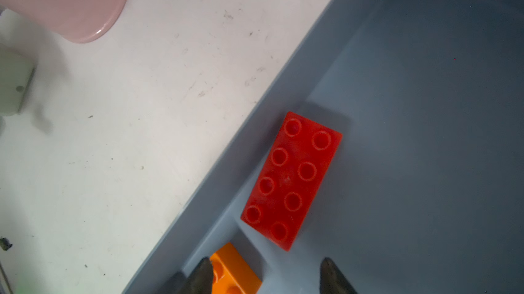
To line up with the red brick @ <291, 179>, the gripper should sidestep right.
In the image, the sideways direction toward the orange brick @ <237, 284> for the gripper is left.
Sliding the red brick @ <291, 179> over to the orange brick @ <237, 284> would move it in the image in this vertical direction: down.
